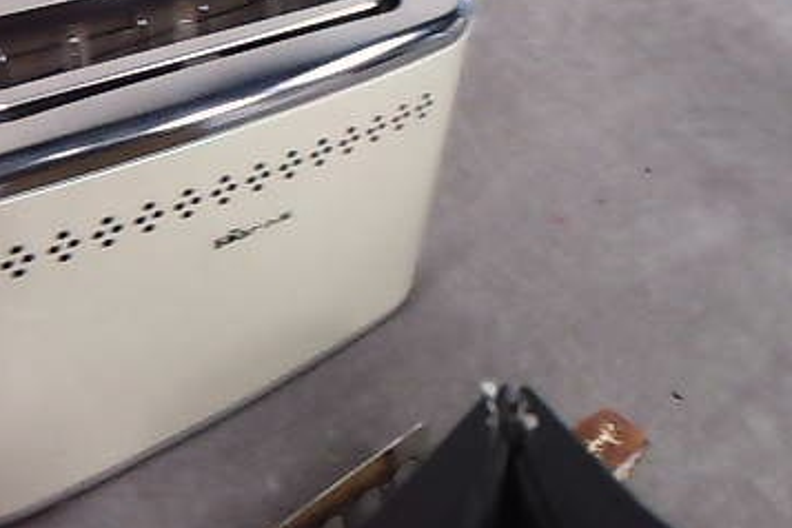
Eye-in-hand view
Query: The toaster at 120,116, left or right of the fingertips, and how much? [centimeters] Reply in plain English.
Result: The lateral shift required before the jaws line up with the toaster at 120,116 is 11.3 centimeters left.
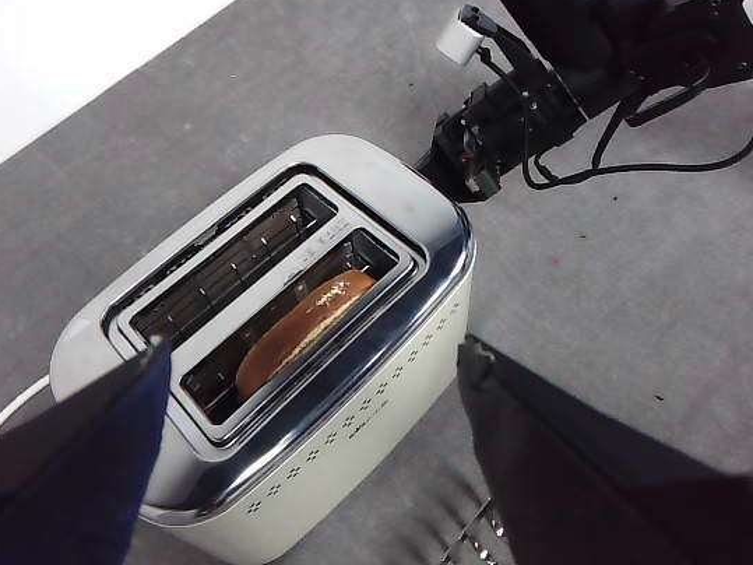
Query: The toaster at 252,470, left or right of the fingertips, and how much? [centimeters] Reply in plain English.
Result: The lateral shift required before the jaws line up with the toaster at 252,470 is 3.2 centimeters left.
